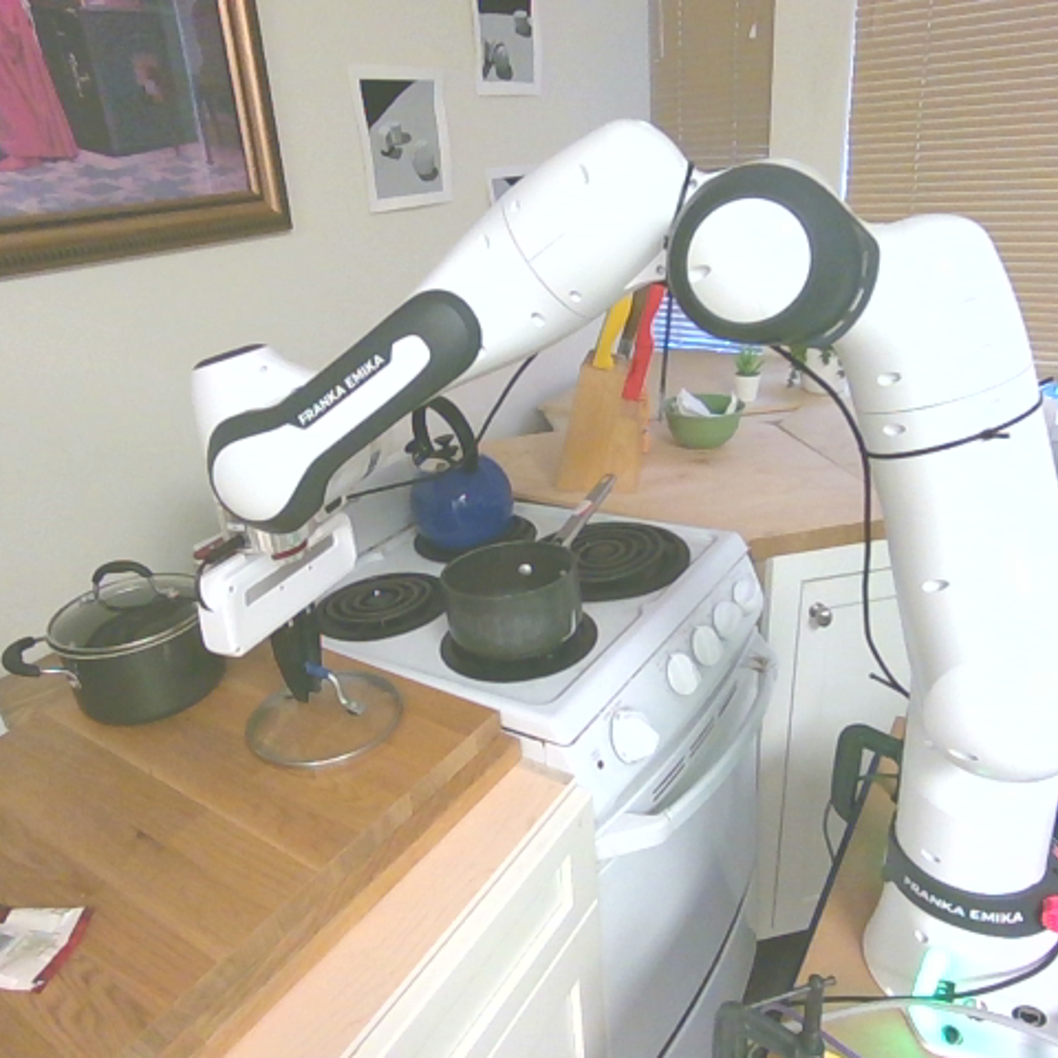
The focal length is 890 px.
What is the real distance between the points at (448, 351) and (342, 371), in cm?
8.0
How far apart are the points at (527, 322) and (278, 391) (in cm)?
25.3
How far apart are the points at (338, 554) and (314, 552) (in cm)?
3.7
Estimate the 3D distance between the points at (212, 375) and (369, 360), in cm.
20.2
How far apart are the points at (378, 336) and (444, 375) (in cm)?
5.4
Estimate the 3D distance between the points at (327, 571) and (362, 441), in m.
0.280
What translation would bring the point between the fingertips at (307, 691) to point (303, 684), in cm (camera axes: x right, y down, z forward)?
0.0, -1.0, -2.0
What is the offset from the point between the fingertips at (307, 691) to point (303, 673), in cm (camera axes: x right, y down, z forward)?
0.1, -2.2, -2.5
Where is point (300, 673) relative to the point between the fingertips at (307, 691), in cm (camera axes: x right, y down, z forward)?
0.0, -2.3, -2.8
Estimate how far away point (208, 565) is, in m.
0.767
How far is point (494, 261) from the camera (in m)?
0.614
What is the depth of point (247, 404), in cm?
76.1
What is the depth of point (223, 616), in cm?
77.0
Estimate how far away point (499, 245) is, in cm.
61.3
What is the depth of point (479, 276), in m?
0.616
